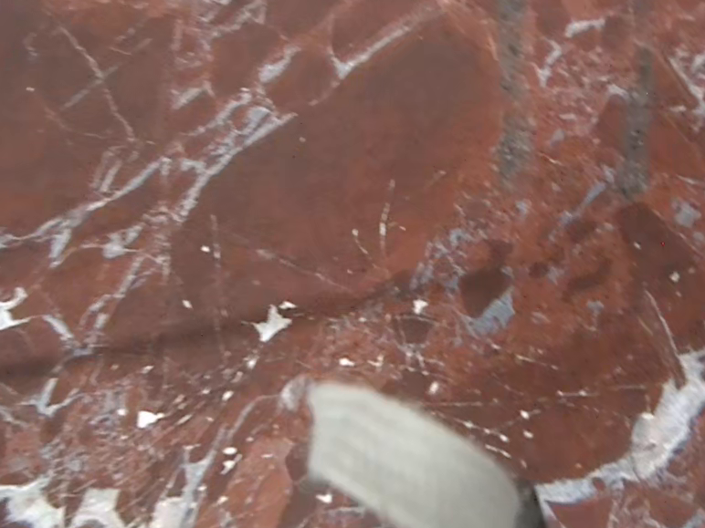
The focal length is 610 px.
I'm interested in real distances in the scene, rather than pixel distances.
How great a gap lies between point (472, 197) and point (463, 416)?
0.219 feet

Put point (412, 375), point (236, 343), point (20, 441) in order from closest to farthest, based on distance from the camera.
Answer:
point (412, 375) < point (236, 343) < point (20, 441)

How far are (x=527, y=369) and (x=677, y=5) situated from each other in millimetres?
133

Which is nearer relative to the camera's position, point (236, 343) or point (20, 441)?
point (236, 343)

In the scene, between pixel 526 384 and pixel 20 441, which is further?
pixel 20 441

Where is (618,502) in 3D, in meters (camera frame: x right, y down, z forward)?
(0.080, 0.066, 0.183)

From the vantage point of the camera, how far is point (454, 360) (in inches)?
8.11

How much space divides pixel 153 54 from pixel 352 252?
0.389ft

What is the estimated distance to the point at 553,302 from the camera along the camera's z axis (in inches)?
7.77

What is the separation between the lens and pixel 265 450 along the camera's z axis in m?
0.22

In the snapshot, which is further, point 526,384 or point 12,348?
point 12,348

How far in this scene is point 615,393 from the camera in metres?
0.19

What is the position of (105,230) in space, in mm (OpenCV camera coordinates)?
(-88, -14, 259)

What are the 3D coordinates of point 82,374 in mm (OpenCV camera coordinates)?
(-89, 33, 251)

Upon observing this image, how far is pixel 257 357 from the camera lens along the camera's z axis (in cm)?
23.0

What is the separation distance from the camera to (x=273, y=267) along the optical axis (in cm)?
23.3

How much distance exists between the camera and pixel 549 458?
19.2cm

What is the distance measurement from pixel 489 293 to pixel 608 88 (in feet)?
0.26

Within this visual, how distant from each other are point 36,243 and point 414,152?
0.484ft

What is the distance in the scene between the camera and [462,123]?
0.22 m

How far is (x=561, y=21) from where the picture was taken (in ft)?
0.69

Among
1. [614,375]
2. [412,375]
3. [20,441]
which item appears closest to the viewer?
[614,375]

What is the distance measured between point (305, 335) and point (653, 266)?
11.8 centimetres
